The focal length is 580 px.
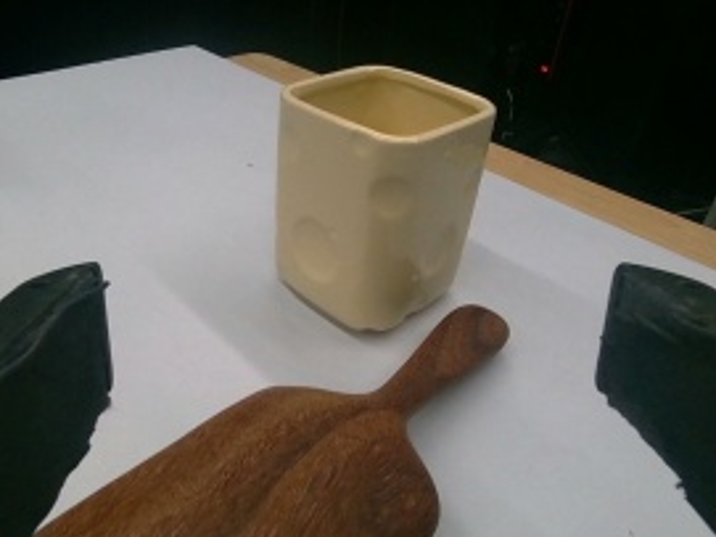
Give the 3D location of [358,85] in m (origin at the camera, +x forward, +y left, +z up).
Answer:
(0.302, 0.001, 0.097)

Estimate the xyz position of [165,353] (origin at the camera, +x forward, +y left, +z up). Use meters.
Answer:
(0.270, 0.093, -0.041)

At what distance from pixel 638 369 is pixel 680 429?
0.033ft

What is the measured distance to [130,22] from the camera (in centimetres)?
80.8

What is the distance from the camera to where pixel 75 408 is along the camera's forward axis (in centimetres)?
7.6

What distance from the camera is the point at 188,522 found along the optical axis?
0.518ft

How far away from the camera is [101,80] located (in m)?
0.553

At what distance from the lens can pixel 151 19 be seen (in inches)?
32.99

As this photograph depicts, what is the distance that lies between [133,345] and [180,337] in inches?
0.90

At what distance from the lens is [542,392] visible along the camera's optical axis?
27.8 cm

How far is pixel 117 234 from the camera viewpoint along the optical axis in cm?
34.6

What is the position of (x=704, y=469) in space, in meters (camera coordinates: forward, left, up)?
(0.078, -0.044, -0.025)

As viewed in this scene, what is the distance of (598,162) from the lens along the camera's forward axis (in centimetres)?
181.1

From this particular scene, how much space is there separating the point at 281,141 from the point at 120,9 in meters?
0.680

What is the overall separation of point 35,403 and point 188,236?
29.4 centimetres

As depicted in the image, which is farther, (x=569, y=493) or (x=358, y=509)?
(x=569, y=493)

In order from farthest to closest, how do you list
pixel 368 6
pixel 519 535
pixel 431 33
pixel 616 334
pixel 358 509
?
1. pixel 431 33
2. pixel 368 6
3. pixel 519 535
4. pixel 358 509
5. pixel 616 334

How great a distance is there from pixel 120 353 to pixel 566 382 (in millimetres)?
214

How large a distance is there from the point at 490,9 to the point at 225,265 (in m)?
1.587

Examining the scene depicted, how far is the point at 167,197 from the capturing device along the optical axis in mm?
387

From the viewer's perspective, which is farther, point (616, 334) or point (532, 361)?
point (532, 361)

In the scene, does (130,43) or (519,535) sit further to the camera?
(130,43)

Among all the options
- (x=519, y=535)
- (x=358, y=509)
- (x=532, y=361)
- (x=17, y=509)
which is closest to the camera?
(x=17, y=509)
